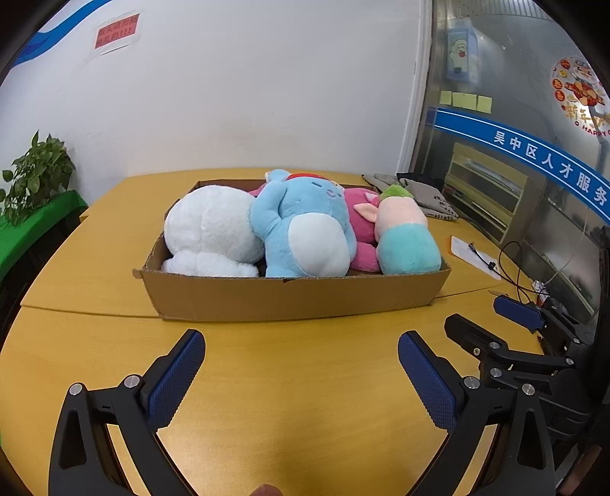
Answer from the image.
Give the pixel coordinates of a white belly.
305,229
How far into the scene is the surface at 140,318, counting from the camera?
11.0 inches
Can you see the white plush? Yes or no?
yes
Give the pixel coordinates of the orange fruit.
No orange fruit in view, so I can't say.
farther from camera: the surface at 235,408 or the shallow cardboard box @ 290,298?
the shallow cardboard box @ 290,298
